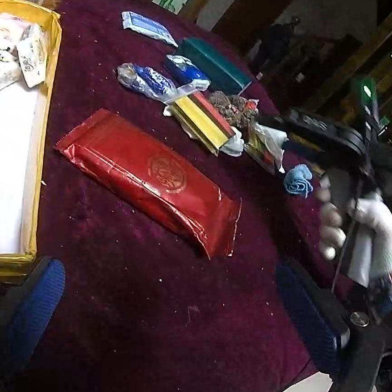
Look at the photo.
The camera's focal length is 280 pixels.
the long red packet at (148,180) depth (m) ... 0.224
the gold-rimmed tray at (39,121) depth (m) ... 0.188
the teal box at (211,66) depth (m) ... 0.470
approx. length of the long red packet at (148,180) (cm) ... 16.9
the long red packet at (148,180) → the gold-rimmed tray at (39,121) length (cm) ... 9.8
